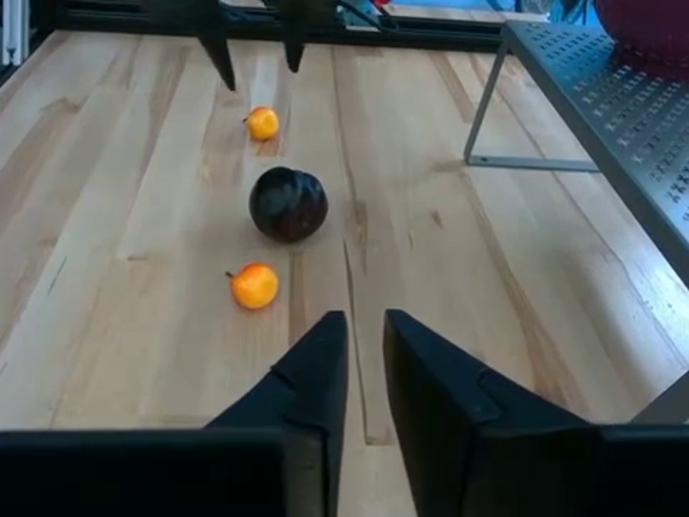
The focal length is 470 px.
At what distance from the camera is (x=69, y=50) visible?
585 millimetres

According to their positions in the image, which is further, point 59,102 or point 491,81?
point 59,102

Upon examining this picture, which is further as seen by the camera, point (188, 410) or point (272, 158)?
point (272, 158)

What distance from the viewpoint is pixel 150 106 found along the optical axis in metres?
0.505

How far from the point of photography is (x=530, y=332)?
0.340m

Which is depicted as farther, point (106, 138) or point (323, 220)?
point (106, 138)

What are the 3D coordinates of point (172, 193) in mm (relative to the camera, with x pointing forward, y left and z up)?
(407, 152, 58)

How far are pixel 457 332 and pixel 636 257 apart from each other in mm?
196

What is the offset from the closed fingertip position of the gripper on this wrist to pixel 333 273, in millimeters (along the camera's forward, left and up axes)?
(251, 16, 7)

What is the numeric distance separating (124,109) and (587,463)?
0.557 metres

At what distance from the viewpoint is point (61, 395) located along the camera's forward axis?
0.880 ft

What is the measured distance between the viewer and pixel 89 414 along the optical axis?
26.3 cm

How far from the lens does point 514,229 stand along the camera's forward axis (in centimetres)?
41.9

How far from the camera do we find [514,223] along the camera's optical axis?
0.425 meters

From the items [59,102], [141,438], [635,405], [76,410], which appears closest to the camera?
[141,438]

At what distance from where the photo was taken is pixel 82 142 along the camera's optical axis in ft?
1.468

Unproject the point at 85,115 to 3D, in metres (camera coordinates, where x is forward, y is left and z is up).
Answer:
(0.481, 0.274, 0.151)

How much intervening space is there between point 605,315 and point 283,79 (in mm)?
445

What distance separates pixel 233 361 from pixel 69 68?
0.471 m

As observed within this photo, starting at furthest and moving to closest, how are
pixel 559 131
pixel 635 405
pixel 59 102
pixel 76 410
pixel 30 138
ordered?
1. pixel 559 131
2. pixel 59 102
3. pixel 30 138
4. pixel 635 405
5. pixel 76 410

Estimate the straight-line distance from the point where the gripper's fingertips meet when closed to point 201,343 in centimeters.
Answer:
22.2

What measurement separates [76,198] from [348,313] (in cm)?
25.5

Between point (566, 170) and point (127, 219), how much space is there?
0.433 meters

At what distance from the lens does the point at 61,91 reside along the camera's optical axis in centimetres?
51.2

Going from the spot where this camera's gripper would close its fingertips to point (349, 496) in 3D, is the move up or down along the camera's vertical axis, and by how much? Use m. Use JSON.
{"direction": "down", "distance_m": 0.109}

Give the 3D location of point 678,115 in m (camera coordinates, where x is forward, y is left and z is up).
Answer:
(0.301, -0.212, 0.091)

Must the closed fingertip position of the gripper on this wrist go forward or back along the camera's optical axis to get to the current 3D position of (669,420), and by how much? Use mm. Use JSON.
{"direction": "forward", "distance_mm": 107}
